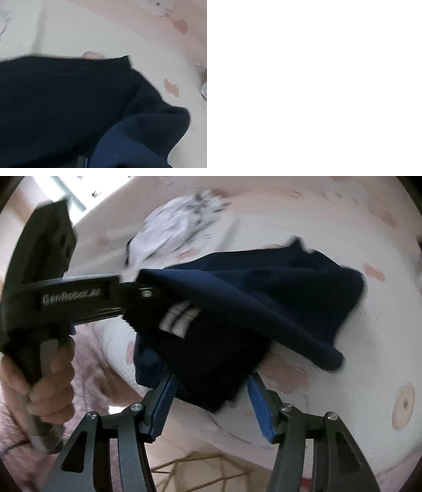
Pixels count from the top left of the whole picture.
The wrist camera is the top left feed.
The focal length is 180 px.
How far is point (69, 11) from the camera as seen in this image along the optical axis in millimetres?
330

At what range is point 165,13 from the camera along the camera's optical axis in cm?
57.5

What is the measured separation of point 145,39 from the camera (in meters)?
0.424

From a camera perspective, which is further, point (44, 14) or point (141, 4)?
point (141, 4)

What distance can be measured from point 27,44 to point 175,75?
1.093 feet

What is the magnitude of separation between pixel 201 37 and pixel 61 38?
0.599 metres

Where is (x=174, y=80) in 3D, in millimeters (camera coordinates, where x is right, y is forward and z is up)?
(165, 404, 11)

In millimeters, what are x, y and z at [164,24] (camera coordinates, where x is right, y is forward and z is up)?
(201, 561, 203)

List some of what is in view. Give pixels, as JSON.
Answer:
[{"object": "navy garment", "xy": [39, 120]}]

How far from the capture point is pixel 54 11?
0.307 metres

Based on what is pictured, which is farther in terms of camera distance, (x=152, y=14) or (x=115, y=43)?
(x=152, y=14)

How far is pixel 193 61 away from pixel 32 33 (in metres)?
0.489

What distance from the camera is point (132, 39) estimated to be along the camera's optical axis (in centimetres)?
39.2

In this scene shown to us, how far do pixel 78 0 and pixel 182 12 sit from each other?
0.393 meters

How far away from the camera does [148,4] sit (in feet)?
1.800

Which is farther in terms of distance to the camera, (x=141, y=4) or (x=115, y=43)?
(x=141, y=4)

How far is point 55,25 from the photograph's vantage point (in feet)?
0.946

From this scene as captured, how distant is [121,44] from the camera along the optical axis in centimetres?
35.7
